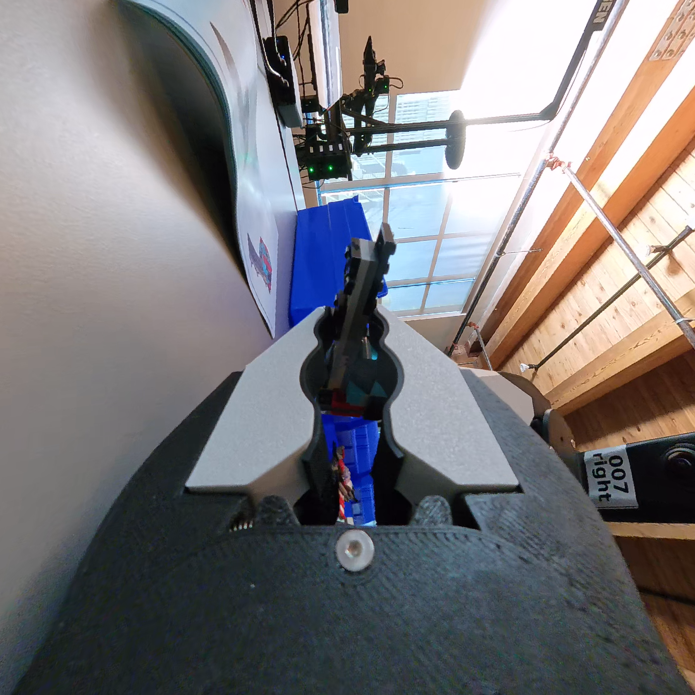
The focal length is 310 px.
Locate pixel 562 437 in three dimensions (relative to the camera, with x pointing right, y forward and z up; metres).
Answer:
(0.150, 0.216, -0.062)

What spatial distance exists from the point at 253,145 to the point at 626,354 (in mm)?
3311

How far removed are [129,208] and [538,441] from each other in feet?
0.408

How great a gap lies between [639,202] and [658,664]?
3.721 m

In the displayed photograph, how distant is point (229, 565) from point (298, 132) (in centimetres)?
277.0

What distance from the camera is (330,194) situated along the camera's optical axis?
3.035 meters

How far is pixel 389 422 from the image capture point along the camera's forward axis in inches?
3.06

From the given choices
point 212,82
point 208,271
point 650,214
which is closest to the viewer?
point 212,82

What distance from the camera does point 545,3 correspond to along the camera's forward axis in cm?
191.7

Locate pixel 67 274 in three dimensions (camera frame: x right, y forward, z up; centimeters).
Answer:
(-6.0, 6.8, 1.6)

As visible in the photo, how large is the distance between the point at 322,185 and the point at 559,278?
2732mm

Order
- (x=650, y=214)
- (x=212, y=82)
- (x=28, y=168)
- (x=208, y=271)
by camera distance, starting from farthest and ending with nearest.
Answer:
(x=650, y=214) → (x=208, y=271) → (x=212, y=82) → (x=28, y=168)

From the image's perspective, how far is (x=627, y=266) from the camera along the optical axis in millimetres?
2749

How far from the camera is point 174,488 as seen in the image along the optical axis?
2.56 inches

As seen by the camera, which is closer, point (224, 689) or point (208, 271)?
point (224, 689)

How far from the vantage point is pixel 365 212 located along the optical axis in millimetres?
3298

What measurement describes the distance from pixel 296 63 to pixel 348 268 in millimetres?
2509

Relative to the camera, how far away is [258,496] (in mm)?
65

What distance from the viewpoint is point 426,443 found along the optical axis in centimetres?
7.2

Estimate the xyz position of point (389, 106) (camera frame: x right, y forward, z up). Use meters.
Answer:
(0.334, 2.357, 1.875)

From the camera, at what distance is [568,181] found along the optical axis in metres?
2.788

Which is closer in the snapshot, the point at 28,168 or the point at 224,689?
the point at 224,689

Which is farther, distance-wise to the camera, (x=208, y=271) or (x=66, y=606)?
(x=208, y=271)
